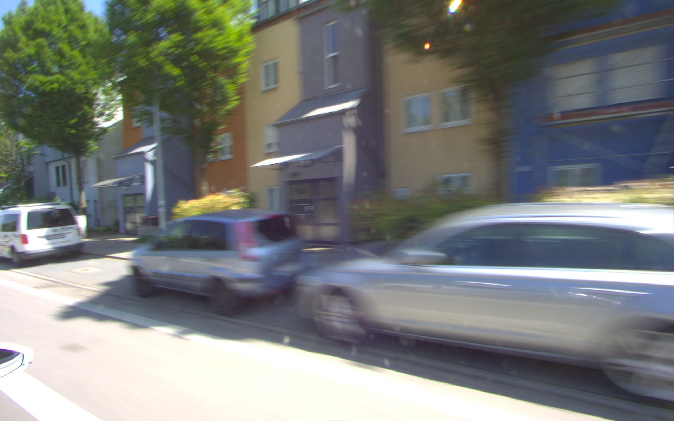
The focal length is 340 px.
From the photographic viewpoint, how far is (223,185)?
17485 millimetres

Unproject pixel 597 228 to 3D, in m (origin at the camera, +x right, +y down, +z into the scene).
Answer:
(2.25, 0.09, 2.98)

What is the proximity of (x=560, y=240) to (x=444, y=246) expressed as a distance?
1.40m

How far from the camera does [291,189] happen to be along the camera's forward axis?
12138mm

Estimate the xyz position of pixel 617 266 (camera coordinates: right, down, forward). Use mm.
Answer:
(2260, 387, 2779)

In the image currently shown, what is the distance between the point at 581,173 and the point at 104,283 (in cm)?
1273

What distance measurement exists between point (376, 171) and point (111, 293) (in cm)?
846

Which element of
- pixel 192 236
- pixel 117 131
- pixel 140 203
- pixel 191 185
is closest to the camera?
pixel 192 236

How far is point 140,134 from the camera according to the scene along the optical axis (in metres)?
21.4

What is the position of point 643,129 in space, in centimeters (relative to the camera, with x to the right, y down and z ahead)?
(775, -213, 872)

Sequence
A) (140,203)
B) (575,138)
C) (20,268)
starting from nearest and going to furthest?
(575,138) < (20,268) < (140,203)

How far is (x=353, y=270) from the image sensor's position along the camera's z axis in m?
3.95

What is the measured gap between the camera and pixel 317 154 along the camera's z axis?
33.3 feet

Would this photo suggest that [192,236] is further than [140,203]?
No

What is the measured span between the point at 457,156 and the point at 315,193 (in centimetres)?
476

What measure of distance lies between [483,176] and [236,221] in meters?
8.35

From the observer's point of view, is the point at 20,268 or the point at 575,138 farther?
the point at 20,268

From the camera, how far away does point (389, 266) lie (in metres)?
3.79

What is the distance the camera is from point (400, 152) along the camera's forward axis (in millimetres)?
12265

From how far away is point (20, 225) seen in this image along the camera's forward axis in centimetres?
1052

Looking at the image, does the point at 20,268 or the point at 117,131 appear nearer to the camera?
the point at 20,268

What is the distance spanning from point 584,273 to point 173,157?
18421 millimetres

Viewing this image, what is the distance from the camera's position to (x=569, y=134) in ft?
31.3
